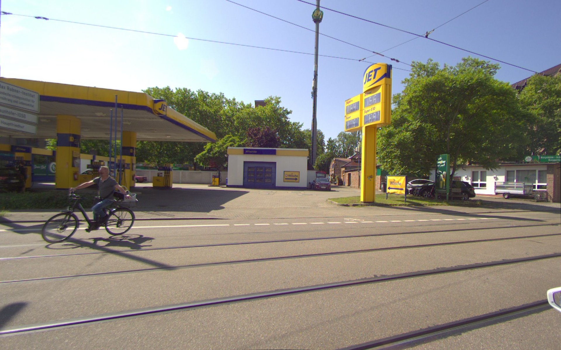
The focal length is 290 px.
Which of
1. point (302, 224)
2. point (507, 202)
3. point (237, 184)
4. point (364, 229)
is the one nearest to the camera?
point (364, 229)

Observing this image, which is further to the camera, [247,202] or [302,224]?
[247,202]

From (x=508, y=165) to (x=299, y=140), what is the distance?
34155 millimetres

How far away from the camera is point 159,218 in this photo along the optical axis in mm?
10384

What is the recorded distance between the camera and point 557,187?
1046 inches

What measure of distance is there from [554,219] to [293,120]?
49.0 m

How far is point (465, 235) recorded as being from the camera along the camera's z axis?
26.3ft

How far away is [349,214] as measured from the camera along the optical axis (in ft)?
41.7

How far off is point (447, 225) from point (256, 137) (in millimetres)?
38735

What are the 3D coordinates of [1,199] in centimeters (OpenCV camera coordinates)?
(-1115, 87, 1143)

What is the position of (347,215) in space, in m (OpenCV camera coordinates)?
(2.72, 1.57, 12.08)

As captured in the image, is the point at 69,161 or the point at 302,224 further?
the point at 69,161

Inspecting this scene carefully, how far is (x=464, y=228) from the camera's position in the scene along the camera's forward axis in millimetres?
9430

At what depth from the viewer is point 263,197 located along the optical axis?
19.1 metres

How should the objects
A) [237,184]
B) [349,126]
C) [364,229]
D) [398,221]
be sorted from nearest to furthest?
[364,229] < [398,221] < [349,126] < [237,184]

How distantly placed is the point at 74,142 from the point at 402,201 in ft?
69.0

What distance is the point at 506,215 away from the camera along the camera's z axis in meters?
13.0

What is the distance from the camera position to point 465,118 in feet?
73.9

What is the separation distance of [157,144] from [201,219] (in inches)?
2015

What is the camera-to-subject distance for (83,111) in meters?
17.4

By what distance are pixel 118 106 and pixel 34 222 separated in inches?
329

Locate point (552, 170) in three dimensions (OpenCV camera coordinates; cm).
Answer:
(2455, -55, 2616)

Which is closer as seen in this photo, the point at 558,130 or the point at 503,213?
the point at 503,213
